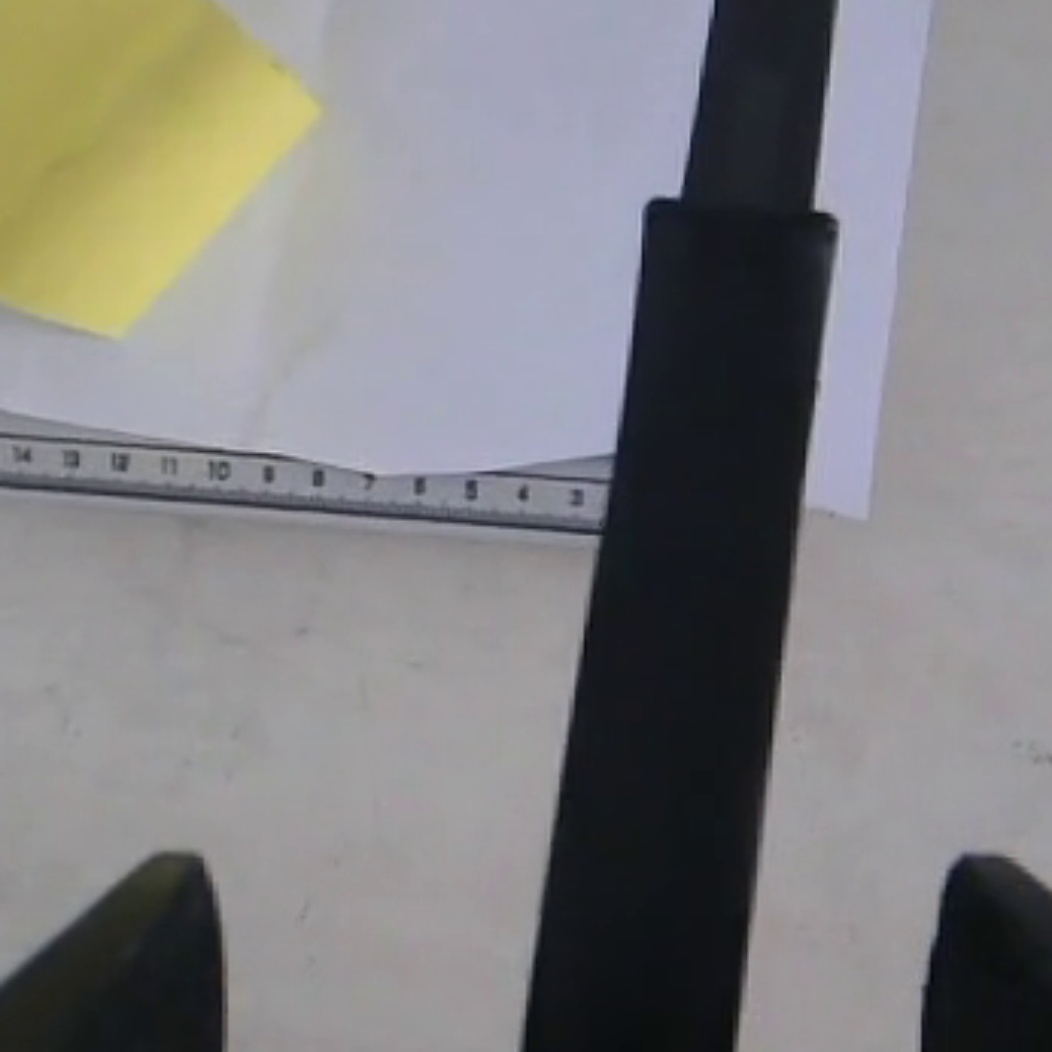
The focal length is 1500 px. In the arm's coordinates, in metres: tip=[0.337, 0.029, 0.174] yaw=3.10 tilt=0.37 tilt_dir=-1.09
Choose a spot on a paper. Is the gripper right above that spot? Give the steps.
Paper: pixel (7, 68)
Where the gripper would land: (591, 945)
Offset right in the image: about -0.111 m
Offset up in the image: about 0.104 m
Image right, in the arm's axes = (cos(yaw), sin(yaw)) = (cos(3.10), sin(3.10)) = (-0.999, 0.042)
Image up, in the arm's axes = (-sin(yaw), cos(yaw)) = (-0.042, -0.999)
Move = offset right * image right + offset up * image up = -0.111 * (-0.999, 0.042) + 0.104 * (-0.042, -0.999) = (0.107, -0.109) m
New position = tip + move = (0.337, 0.029) + (0.107, -0.109) = (0.444, -0.080) m
Distance to move = sqrt(0.107^2 + (-0.109)^2) = 0.153 m
Lined up (within 0.02 m)? 0.153 >= 0.02, so no
